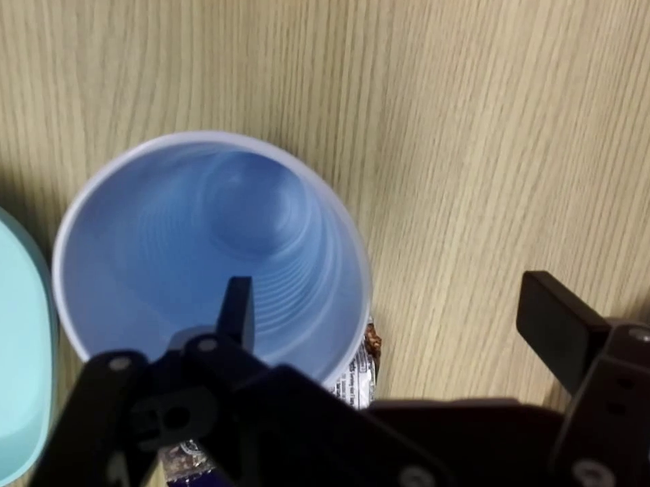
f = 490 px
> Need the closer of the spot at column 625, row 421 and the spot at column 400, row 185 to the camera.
It looks like the spot at column 625, row 421 is nearer.
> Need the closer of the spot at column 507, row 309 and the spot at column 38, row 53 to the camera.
It looks like the spot at column 38, row 53 is nearer.
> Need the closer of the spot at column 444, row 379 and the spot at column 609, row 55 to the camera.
It looks like the spot at column 609, row 55 is nearer.
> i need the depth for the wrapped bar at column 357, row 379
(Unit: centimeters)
I'd estimate 26.1 centimetres.
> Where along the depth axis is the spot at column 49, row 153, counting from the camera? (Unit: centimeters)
I'd say 24.2 centimetres.
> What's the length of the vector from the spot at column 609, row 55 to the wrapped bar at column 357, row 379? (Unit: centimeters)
About 19.8 centimetres.
